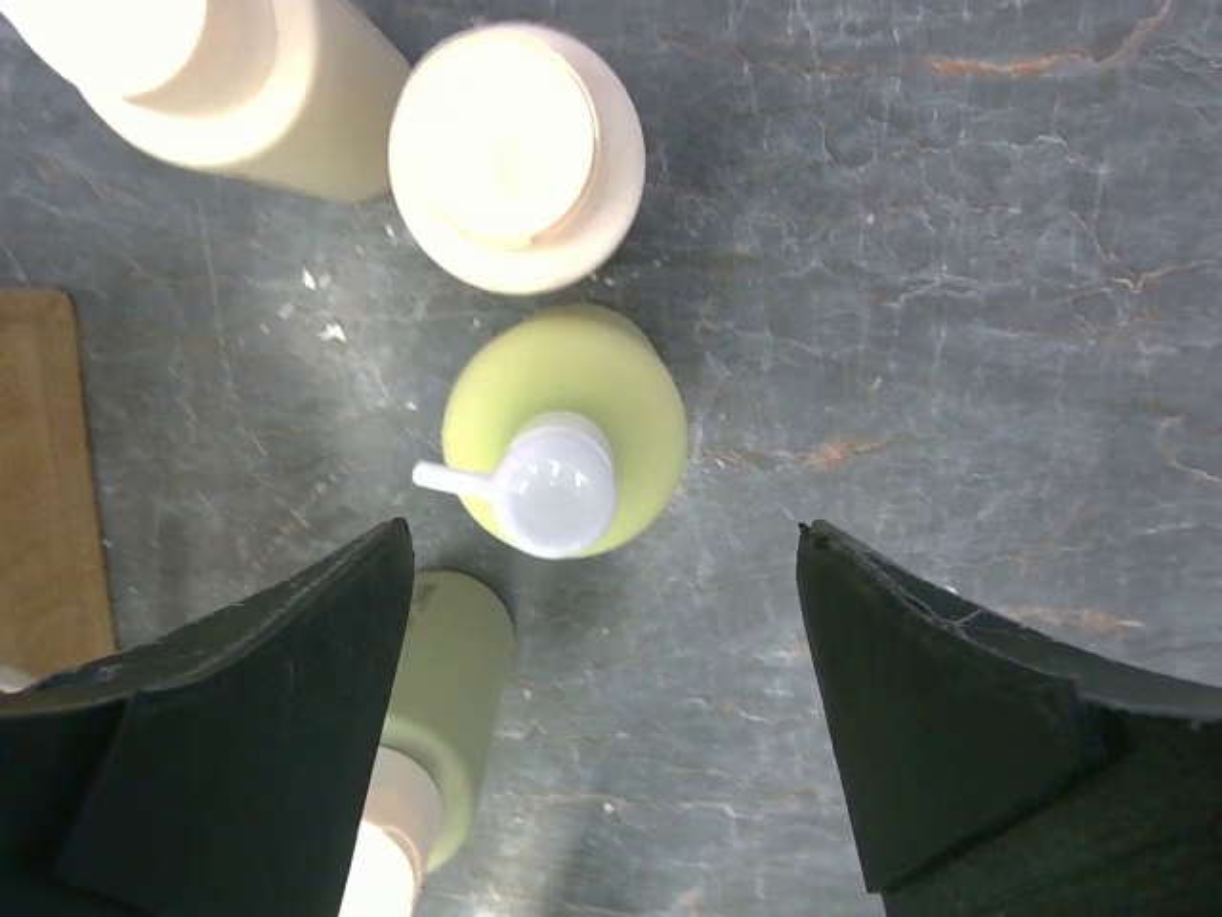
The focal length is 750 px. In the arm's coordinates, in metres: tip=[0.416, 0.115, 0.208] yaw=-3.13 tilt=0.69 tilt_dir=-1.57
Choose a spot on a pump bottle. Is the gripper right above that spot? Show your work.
Pump bottle: at (564, 436)
Where the gripper would land: (602, 508)
Error right in the picture ≈ -0.009 m
Error up in the picture ≈ 0.016 m
Picture right, in the arm's axes = (cos(yaw), sin(yaw)) = (cos(-3.13), sin(-3.13)) = (-1.000, -0.012)
Picture up, in the arm's axes = (-sin(yaw), cos(yaw)) = (0.012, -1.000)
Move = error right * picture right + error up * picture up = -0.009 * (-1.000, -0.012) + 0.016 * (0.012, -1.000) = (0.009, -0.016) m
Goal = tip + move = (0.416, 0.115) + (0.009, -0.016) = (0.425, 0.099) m
Distance to move = sqrt(0.009^2 + (-0.016)^2) = 0.018 m
Lined up (within 0.02 m)? 0.018 < 0.02, so yes
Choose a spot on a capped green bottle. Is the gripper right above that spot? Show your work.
Capped green bottle: at (436, 734)
Where the gripper would land: (602, 508)
Error right in the picture ≈ -0.056 m
Error up in the picture ≈ -0.092 m
Picture right, in the arm's axes = (cos(yaw), sin(yaw)) = (cos(-3.13), sin(-3.13)) = (-1.000, -0.012)
Picture up, in the arm's axes = (-sin(yaw), cos(yaw)) = (0.012, -1.000)
Move = error right * picture right + error up * picture up = -0.056 * (-1.000, -0.012) + (-0.092) * (0.012, -1.000) = (0.055, 0.093) m
Goal = tip + move = (0.416, 0.115) + (0.055, 0.093) = (0.471, 0.208) m
Distance to move = sqrt(0.055^2 + 0.093^2) = 0.108 m
Lined up (within 0.02 m)? 0.108 >= 0.02, so no
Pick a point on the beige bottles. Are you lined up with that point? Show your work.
Beige bottles: at (226, 86)
Where the gripper would land: (602, 508)
Error right in the picture ≈ -0.092 m
Error up in the picture ≈ 0.100 m
Picture right, in the arm's axes = (cos(yaw), sin(yaw)) = (cos(-3.13), sin(-3.13)) = (-1.000, -0.012)
Picture up, in the arm's axes = (-sin(yaw), cos(yaw)) = (0.012, -1.000)
Move = error right * picture right + error up * picture up = -0.092 * (-1.000, -0.012) + 0.100 * (0.012, -1.000) = (0.093, -0.099) m
Goal = tip + move = (0.416, 0.115) + (0.093, -0.099) = (0.509, 0.016) m
Distance to move = sqrt(0.093^2 + (-0.099)^2) = 0.136 m
Lined up (within 0.02 m)? 0.136 >= 0.02, so no
